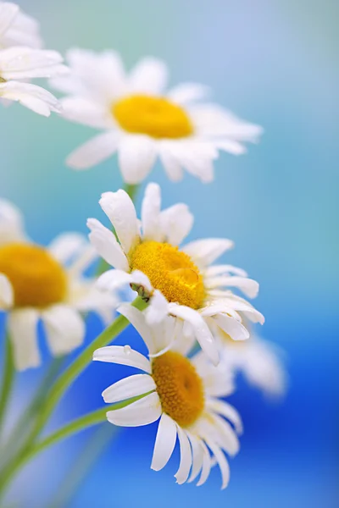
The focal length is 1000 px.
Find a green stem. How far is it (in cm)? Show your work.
Pixel: (79, 367)
Opposite edges: (30, 440), (138, 296)
Size in pixels = √((138 − 30)² + (440 − 296)²) = 180 px
True size ≈ 3.0 cm
Distance = focal length × true size ÷ size in pixels = 1000 × 3.0 ÷ 180 = 16.7 cm
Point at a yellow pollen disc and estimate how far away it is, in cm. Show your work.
Pixel: (152, 117)
Opposite edges: (112, 107), (192, 127)
Size in pixels = √((192 − 112)² + (127 − 107)²) = 82 px
True size ≈ 1.8 cm
Distance = focal length × true size ÷ size in pixels = 1000 × 1.8 ÷ 82 = 22.0 cm
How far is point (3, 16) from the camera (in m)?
0.169
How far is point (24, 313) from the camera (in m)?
0.191
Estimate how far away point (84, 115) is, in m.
0.196
